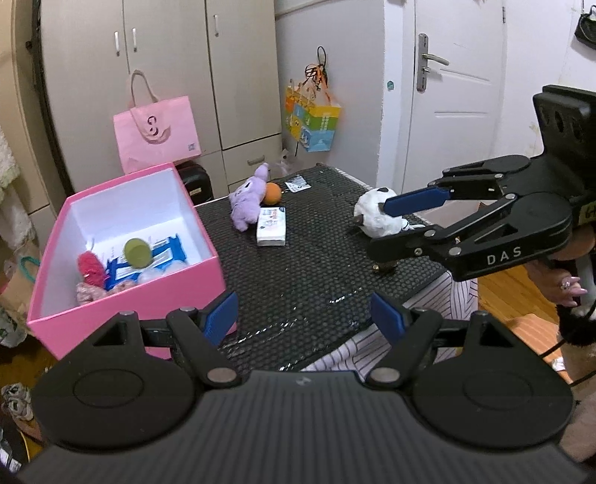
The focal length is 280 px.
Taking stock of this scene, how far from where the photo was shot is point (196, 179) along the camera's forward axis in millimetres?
986

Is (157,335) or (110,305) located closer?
(157,335)

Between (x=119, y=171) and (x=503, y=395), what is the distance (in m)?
1.239

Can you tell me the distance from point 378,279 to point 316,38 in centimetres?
103.2

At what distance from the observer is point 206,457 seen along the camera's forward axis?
33 mm

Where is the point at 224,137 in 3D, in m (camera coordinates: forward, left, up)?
(1.207, 0.357, 0.428)

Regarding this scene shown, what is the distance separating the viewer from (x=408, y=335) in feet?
0.269

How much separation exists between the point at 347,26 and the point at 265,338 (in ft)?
3.270

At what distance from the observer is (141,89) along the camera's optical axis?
859 millimetres

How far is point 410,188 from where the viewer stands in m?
1.092

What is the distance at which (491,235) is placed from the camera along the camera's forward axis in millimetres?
123

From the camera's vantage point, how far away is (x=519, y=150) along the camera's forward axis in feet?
3.877

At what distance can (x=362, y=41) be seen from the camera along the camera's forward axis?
768 millimetres

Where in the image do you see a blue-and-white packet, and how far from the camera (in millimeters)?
[164,253], 358 millimeters

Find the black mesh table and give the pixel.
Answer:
(320,276)

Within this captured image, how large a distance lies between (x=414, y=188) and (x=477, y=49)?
767 millimetres

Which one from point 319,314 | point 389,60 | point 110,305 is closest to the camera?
point 110,305

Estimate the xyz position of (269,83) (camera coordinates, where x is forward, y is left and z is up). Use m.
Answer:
(1.215, 0.153, 0.713)

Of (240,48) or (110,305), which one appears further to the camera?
(240,48)
